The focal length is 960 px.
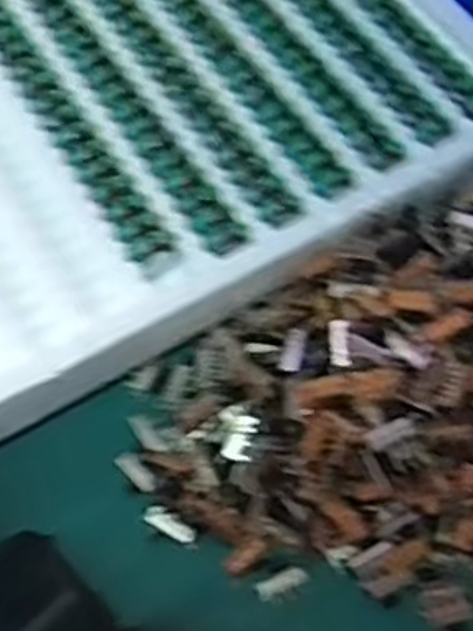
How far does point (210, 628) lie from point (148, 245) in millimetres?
135

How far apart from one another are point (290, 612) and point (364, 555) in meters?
0.032

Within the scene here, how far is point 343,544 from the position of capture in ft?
1.143

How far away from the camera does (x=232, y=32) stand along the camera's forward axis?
0.411 m

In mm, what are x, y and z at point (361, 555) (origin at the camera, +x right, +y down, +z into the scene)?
(41, 81, 348)

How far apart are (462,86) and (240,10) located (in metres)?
0.100

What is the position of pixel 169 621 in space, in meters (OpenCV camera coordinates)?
(-0.024, 0.104, 0.342)

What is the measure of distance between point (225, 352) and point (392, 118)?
0.120 metres

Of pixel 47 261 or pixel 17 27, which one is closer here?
pixel 47 261

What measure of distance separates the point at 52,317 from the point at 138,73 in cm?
11.6

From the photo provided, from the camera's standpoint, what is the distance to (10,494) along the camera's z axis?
353 mm

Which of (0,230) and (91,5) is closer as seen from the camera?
(0,230)

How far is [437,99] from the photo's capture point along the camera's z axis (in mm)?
405

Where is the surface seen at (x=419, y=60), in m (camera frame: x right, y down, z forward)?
(0.077, -0.110, 0.414)

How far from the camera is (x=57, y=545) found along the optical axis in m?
0.348

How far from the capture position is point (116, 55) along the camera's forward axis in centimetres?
39.9

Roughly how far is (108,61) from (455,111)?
146 mm

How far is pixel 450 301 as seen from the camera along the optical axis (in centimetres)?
34.3

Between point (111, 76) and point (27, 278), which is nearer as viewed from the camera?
point (27, 278)

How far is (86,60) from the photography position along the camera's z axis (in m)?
0.396

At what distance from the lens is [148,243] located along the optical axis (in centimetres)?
35.7
